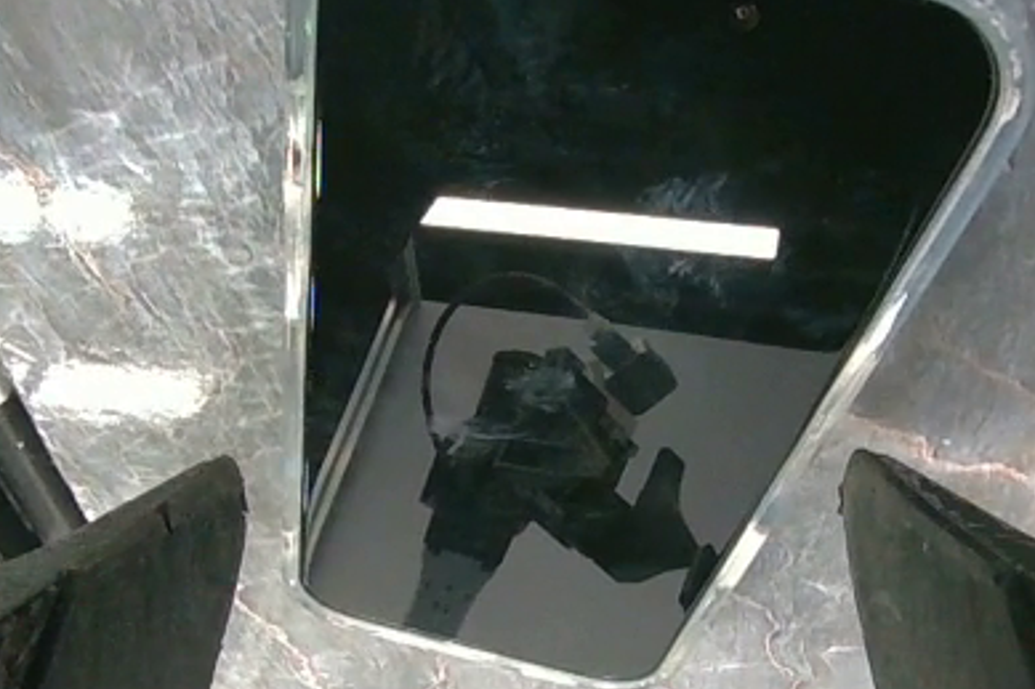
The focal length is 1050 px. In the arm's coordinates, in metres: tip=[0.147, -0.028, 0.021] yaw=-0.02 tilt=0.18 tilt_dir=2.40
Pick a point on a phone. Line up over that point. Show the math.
Phone: at (629, 272)
Going straight down, the gripper lands at: (547, 438)
Error right in the picture ≈ 0.010 m
Error up in the picture ≈ 0.032 m
Picture right, in the arm's axes = (cos(yaw), sin(yaw)) = (cos(-0.02), sin(-0.02)) = (1.000, -0.020)
Picture up, in the arm's axes = (-sin(yaw), cos(yaw)) = (0.020, 1.000)
Move = error right * picture right + error up * picture up = 0.010 * (1.000, -0.020) + 0.032 * (0.020, 1.000) = (0.011, 0.032) m
Target = tip + move = (0.147, -0.028) + (0.011, 0.032) = (0.158, 0.004) m
Length of the move = sqrt(0.011^2 + 0.032^2) = 0.034 m
Lined up to begin with (within 0.02 m)? 0.034 >= 0.02, so no
